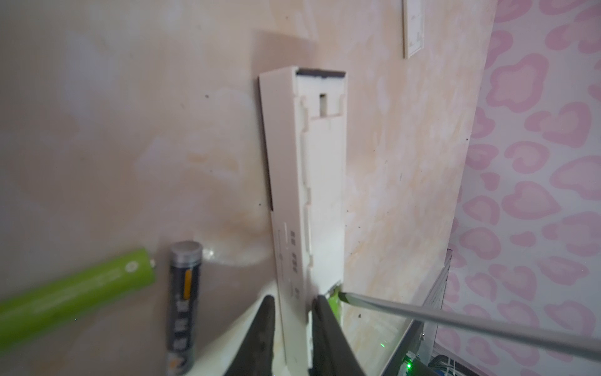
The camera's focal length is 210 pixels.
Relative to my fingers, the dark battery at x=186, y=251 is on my left.
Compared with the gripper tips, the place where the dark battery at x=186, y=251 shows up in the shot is higher.
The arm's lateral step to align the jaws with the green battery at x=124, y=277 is 0.04 m left.
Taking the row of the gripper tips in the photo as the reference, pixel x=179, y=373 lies below it.
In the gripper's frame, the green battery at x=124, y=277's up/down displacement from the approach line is 0.04 m up.
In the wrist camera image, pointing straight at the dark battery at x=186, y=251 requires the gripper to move up.
